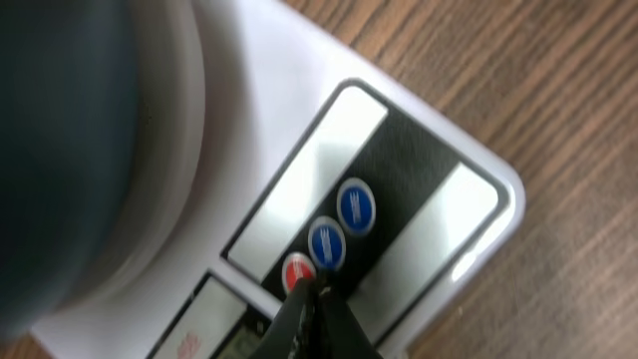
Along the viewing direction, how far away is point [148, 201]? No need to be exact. 9 centimeters.
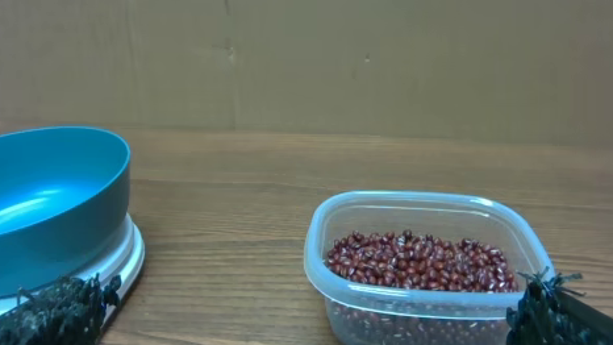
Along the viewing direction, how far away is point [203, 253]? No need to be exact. 40 centimeters.
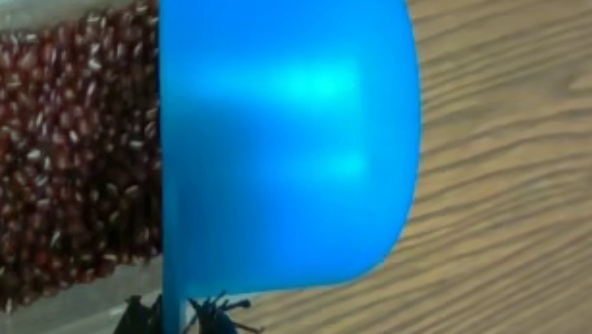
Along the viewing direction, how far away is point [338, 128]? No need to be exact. 11 centimeters.
